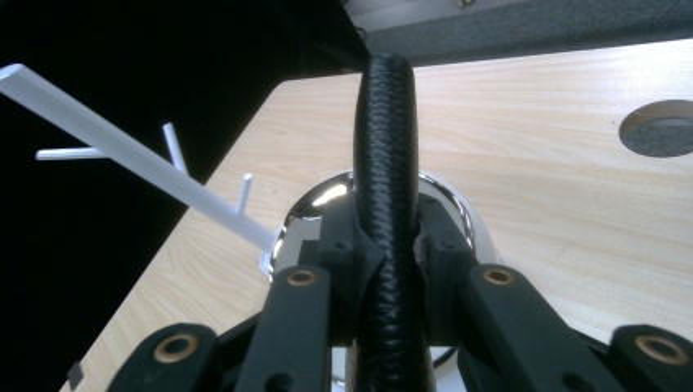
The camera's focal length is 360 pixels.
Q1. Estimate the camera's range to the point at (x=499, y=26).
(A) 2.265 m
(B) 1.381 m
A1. (B) 1.381 m

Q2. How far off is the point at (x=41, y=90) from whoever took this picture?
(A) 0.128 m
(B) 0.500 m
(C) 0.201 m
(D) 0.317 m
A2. (C) 0.201 m

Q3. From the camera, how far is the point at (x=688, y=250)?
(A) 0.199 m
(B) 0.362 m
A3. (A) 0.199 m

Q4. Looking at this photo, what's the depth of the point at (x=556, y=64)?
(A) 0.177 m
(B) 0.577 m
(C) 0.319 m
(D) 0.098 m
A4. (C) 0.319 m

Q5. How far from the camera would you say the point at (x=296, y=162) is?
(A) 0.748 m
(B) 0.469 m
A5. (B) 0.469 m

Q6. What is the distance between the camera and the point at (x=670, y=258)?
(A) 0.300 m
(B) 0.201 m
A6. (B) 0.201 m

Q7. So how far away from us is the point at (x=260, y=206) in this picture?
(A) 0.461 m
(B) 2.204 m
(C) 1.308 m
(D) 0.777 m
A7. (A) 0.461 m

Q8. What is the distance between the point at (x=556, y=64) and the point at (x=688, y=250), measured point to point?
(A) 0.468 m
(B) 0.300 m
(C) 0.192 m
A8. (C) 0.192 m

